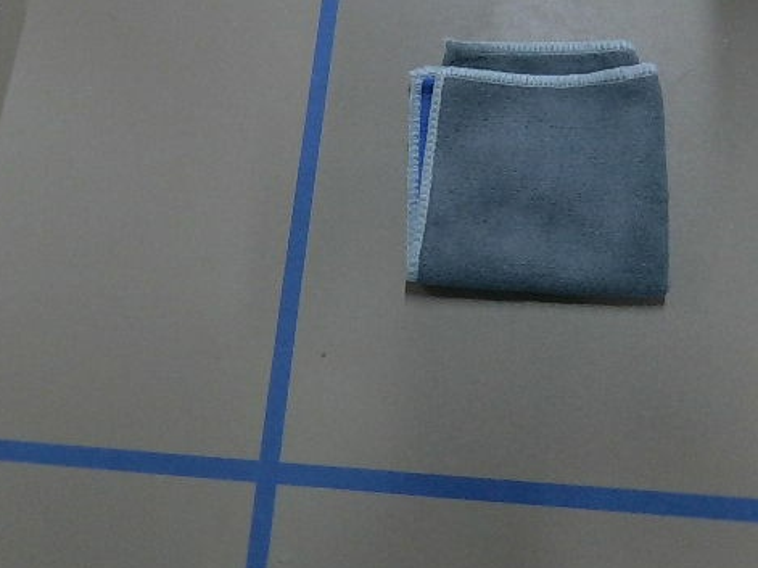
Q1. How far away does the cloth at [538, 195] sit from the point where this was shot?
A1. 36.7 centimetres

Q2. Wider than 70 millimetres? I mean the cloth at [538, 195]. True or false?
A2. true

